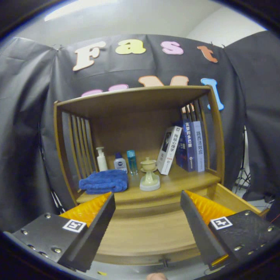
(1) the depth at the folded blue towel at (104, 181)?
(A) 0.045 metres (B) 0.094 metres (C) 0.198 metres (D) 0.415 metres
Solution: (D)
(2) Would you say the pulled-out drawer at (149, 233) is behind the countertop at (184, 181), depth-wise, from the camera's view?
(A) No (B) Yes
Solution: (A)
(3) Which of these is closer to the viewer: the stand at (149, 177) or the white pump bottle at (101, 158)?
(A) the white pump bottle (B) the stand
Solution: (B)
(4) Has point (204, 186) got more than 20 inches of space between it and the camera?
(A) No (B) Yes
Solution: (A)
